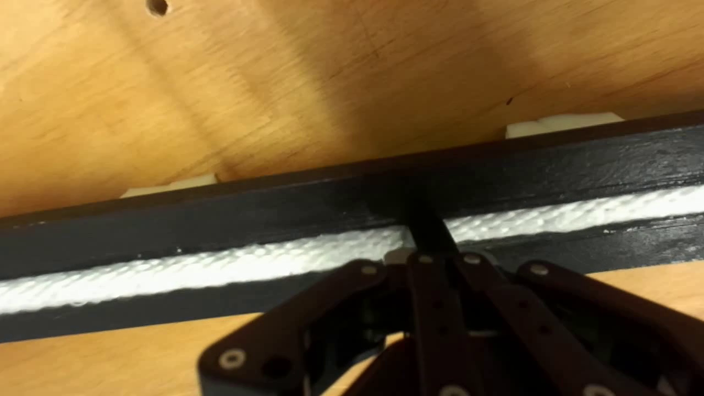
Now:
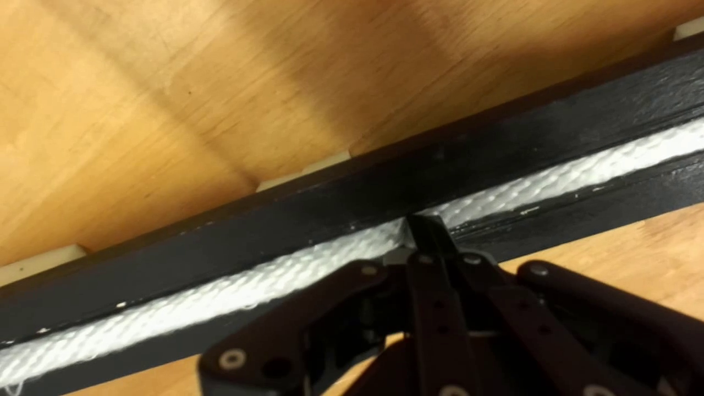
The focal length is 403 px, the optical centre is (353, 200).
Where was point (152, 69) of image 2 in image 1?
out of view
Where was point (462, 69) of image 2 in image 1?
[271, 128]
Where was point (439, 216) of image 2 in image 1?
moved
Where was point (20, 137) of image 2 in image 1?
out of view
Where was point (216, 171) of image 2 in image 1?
[46, 174]
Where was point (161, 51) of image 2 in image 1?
out of view
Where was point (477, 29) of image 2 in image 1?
[282, 98]
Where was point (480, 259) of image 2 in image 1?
on the gripper
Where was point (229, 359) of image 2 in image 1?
on the gripper
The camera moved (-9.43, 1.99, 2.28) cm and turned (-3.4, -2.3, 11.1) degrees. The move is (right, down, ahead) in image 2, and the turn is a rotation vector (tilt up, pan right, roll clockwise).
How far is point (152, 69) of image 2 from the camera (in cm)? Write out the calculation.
Match in image 1: out of view, so can't triangulate
Estimated depth ≈ 18.4 cm
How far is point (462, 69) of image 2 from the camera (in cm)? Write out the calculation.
Match in image 1: (271, 128)
Lens distortion: small
Corrected for the turn = (271, 128) rotated by (3.4, 2.3, -11.1) degrees = (272, 120)
Disparity in x = 272 - 462 = -190 px
Pixels from centre = 272 - 353 = -81 px
Depth = (focal length × move right - pixels from centre × move ahead) / disparity = (403 × (-9.43) - (-81) × 2.28) / (-190) = (-3800.29 - (-184.68)) / (-190) = -3615.61 / (-190) = 19.0 cm
